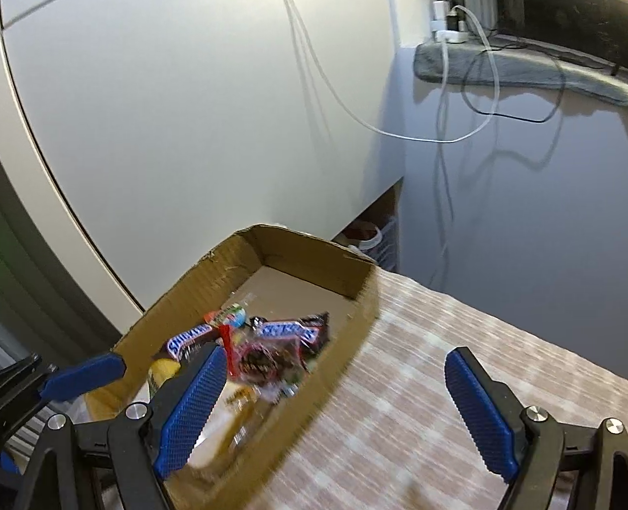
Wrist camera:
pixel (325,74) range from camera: 42.8 cm
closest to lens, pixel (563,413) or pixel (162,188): pixel (563,413)
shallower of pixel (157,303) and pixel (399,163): pixel (157,303)
